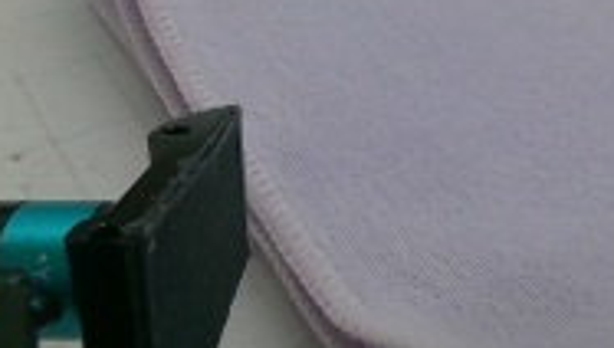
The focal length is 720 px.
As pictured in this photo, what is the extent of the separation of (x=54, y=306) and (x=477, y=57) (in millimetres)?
143

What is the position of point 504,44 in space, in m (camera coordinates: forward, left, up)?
(0.197, -0.057, 0.037)

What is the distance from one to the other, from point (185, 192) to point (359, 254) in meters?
0.072

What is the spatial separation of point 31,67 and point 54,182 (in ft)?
0.126

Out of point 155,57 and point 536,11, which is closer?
point 155,57

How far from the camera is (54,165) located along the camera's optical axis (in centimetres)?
16.4

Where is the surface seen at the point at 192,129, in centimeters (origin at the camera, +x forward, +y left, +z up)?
(9.1, 1.4, 0.6)

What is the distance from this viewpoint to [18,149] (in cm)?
16.6

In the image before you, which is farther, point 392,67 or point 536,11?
point 536,11

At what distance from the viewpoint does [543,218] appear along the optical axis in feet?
0.518

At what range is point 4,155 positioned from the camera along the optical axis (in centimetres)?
16.5

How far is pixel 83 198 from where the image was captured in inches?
6.28

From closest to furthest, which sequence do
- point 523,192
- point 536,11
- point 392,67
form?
point 523,192 → point 392,67 → point 536,11

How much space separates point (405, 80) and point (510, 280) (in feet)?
0.201

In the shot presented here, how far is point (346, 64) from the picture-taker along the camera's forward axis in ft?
0.597

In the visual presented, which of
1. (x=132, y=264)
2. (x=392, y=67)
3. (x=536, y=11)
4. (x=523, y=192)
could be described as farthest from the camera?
(x=536, y=11)

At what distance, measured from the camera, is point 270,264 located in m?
0.150

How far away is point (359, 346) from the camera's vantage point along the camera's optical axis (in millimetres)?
105

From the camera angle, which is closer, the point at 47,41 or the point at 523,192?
the point at 523,192

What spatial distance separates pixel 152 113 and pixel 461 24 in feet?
0.290

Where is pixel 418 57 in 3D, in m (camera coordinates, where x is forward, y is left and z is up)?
(0.188, -0.030, 0.031)

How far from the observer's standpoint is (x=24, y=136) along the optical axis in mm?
169

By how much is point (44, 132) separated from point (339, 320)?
9.6 centimetres
